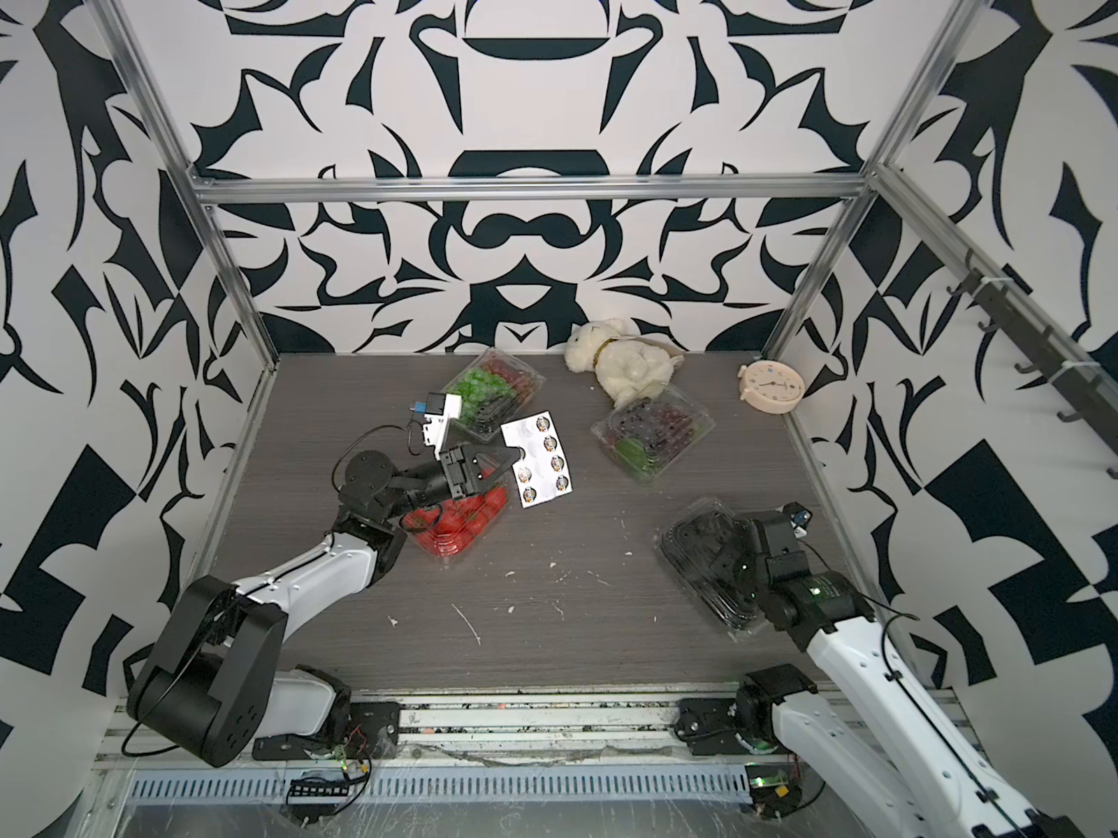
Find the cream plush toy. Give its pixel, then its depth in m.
(630, 364), 1.063 m
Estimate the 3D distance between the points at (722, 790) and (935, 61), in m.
1.086
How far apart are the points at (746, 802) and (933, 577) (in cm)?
38.7
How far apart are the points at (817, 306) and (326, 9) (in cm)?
104.5
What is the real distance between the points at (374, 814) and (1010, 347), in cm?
100.7
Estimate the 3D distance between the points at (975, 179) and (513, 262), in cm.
73.1
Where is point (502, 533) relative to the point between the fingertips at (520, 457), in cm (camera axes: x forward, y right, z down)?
23.9, -2.2, 16.0
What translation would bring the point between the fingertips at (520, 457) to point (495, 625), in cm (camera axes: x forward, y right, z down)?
14.3, -3.4, 28.5
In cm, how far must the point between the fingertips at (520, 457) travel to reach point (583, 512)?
32.2
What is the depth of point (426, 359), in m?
1.254
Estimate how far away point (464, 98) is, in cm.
84.7
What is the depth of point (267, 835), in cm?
68.0
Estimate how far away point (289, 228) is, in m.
1.014
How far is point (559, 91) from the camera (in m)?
0.832
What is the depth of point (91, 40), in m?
0.744
